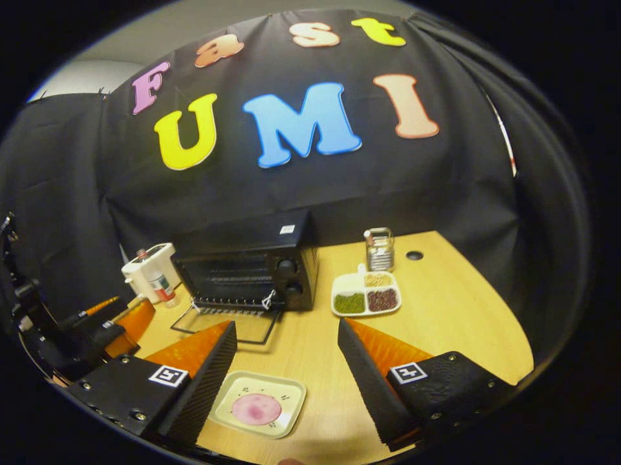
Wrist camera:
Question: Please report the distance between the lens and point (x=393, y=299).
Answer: It's 409mm away.

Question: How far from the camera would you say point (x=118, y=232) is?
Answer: 694mm or so.

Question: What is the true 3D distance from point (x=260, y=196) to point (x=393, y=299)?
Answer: Straight line: 553mm.

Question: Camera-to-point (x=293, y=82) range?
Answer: Looks like 525mm.

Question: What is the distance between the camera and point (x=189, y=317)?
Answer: 445mm or so.

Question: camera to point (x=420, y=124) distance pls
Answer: Somewhere near 542mm.

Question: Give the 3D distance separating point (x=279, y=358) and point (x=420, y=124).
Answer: I get 841mm.

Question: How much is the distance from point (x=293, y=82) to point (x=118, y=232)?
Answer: Around 1092mm, point to point.

